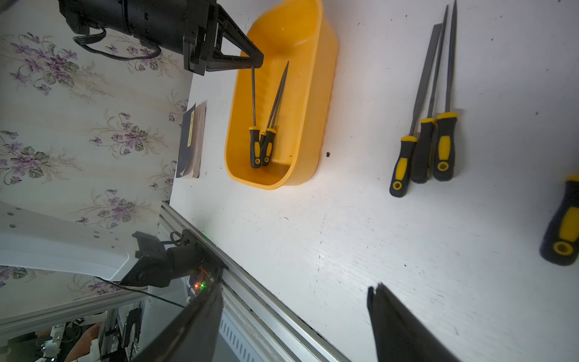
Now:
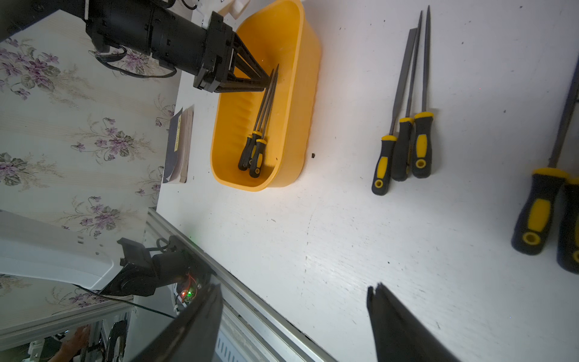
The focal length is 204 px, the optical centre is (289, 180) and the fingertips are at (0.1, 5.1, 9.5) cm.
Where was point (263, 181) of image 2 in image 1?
[277, 179]
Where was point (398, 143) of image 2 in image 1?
[419, 144]
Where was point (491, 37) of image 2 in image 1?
[524, 33]
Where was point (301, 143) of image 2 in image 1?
[316, 142]
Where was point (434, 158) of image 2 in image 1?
[457, 161]
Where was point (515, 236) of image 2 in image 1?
[545, 244]
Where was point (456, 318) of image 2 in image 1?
[476, 325]
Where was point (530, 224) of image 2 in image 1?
[562, 233]
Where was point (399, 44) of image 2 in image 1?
[422, 41]
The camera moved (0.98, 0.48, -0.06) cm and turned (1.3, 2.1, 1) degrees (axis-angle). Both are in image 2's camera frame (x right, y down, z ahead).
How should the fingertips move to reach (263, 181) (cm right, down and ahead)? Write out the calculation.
In image 1: (277, 179)
Lens distortion: small
Without the rotation = (277, 179) rotated by (-1.3, -2.1, -1) degrees = (269, 184)
Shift in x = 269 − 263 = 6 px, too small to triangulate
Depth ≈ 33.3 cm
Right of the camera = (x − centre x) × depth / focal length = (263 − 289) × 33.3 / 204 = -4.2 cm
Down from the camera = (y − centre y) × depth / focal length = (181 − 180) × 33.3 / 204 = 0.2 cm
From the fingertips = (right, down, depth) − fingertips = (-4.2, 0.2, 33.3) − (0.1, 5.1, 9.5) = (-4.3, -4.9, 23.8) cm
Between the fingers? no
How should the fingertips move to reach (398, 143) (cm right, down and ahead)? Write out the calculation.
In image 1: (419, 144)
Lens distortion: small
Without the rotation = (419, 144) rotated by (-1.3, -2.1, -1) degrees = (408, 147)
Shift in x = 408 − 398 = 10 px
Pixels from centre = 408 − 289 = 119 px
Depth = (focal length × move right − pixels from centre × move ahead) / shift = (204 × 0.98 − 119 × (-0.06)) / 10 = (199.92 − (-7.14)) / 10 = 207.06 / 10 = 20.7 cm
Right of the camera ≈ 11.1 cm
Down from the camera ≈ -3.5 cm
From the fingertips = (right, down, depth) − fingertips = (11.1, -3.5, 20.7) − (0.1, 5.1, 9.5) = (11.0, -8.6, 11.2) cm
Between the fingers? no
